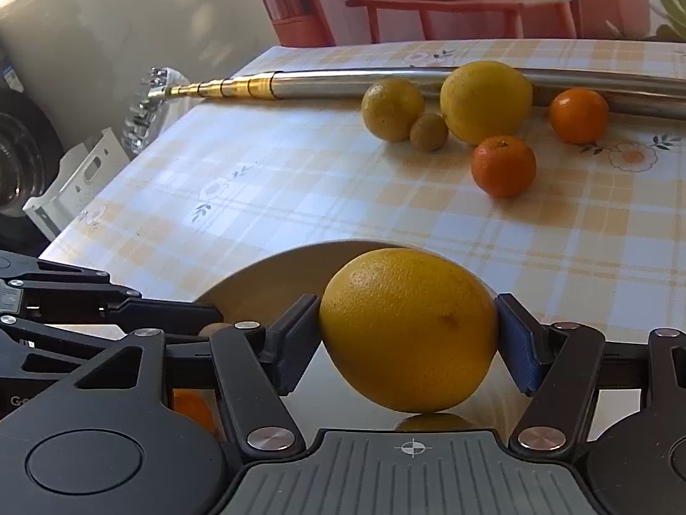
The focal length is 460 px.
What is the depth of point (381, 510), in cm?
4.3
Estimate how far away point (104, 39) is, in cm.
112.6
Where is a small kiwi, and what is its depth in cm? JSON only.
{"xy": [430, 133], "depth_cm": 30.9}
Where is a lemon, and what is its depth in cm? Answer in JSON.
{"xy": [406, 323], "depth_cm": 11.6}
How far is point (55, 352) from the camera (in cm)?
12.8
